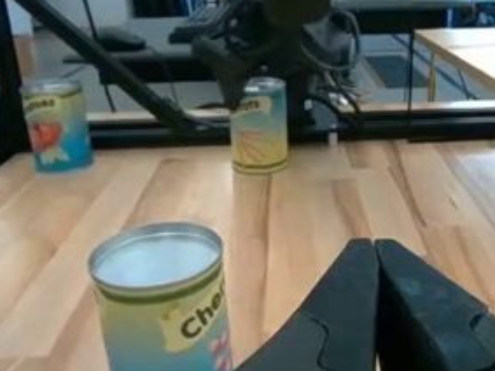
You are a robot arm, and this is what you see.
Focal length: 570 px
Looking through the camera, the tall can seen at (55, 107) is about six hundred forty millimetres away.
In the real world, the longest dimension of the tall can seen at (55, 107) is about one hundred five millimetres.
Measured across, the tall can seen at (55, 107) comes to sixty-three millimetres.
